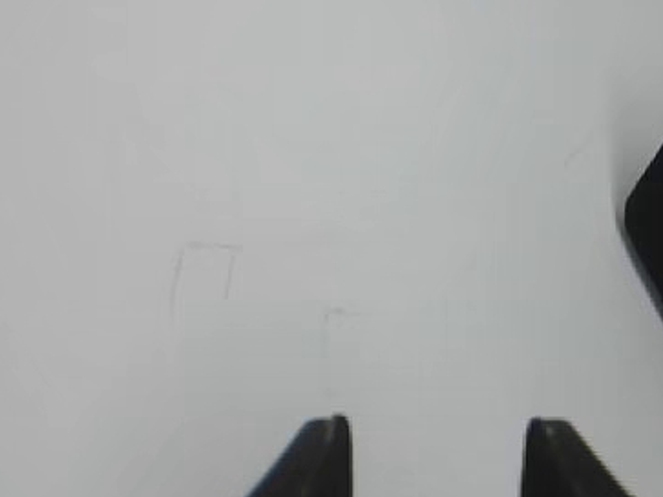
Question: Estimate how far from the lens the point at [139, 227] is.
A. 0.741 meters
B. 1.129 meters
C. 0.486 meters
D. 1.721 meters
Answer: C

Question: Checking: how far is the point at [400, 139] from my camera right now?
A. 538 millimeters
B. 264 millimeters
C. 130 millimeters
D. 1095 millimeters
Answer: A

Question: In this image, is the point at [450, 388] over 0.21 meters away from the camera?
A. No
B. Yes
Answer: B

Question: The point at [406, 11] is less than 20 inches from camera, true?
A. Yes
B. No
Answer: B

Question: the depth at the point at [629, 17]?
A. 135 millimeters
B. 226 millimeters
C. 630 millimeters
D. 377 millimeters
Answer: C

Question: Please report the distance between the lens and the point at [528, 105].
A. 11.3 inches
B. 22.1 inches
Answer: B

